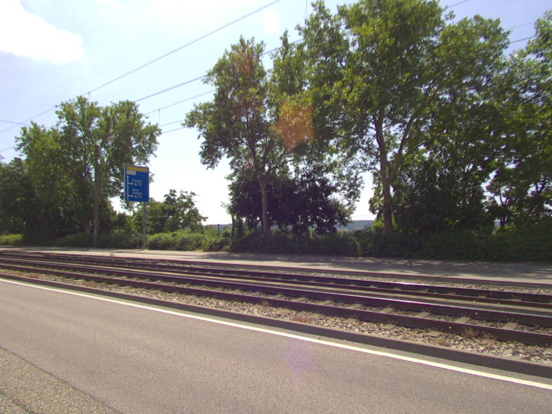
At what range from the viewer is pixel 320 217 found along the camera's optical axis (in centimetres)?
3099

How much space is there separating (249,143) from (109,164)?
82.4 feet

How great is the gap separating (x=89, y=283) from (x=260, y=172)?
23.1 m

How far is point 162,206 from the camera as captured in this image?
48.3 m

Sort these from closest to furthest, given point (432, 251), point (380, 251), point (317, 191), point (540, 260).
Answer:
1. point (540, 260)
2. point (432, 251)
3. point (380, 251)
4. point (317, 191)

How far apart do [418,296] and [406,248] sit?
15785 mm

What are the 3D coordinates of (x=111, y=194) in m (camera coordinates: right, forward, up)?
(-20.18, 49.74, 1.44)

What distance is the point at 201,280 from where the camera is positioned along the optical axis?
38.5ft

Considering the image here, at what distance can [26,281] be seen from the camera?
39.7 ft

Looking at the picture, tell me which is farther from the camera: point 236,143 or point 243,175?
point 243,175

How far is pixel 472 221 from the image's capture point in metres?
24.5

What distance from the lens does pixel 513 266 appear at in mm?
19149

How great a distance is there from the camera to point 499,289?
1055 centimetres

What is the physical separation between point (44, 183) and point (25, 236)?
17.9 m

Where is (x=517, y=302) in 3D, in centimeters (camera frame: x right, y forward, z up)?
(465, 827, -180)

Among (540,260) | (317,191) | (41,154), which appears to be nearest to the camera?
(540,260)

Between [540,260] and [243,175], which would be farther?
[243,175]

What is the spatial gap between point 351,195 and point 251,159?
9959mm

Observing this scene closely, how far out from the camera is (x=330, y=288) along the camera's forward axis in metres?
10.5

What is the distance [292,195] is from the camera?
31.3m

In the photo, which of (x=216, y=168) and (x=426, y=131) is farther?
(x=216, y=168)

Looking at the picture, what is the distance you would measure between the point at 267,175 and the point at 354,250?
1359cm

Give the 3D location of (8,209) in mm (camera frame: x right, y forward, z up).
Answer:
(-35207, 52346, -229)
